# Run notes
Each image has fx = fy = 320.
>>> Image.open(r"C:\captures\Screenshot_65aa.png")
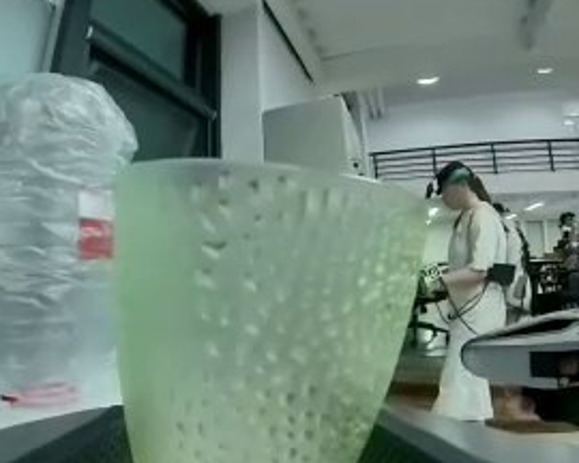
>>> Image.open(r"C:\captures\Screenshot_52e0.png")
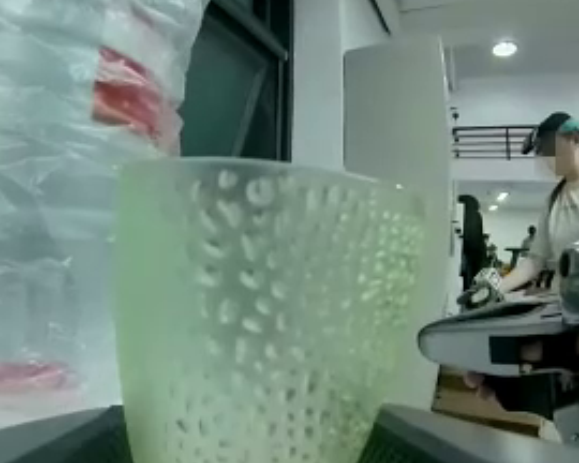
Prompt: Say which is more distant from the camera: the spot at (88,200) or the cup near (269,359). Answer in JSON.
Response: {"estimate": "spot at (88,200)"}

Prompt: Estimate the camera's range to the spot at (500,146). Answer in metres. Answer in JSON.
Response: {"estimate_m": 6.27}

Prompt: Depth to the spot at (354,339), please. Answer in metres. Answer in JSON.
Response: {"estimate_m": 0.08}

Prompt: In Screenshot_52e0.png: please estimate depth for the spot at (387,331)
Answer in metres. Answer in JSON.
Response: {"estimate_m": 0.08}

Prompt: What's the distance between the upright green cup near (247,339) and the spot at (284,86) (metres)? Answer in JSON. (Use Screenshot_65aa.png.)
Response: {"estimate_m": 2.30}

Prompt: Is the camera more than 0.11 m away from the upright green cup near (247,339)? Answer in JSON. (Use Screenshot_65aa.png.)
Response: {"estimate": false}

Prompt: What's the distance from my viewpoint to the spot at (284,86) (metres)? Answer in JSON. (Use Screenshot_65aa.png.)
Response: {"estimate_m": 2.12}

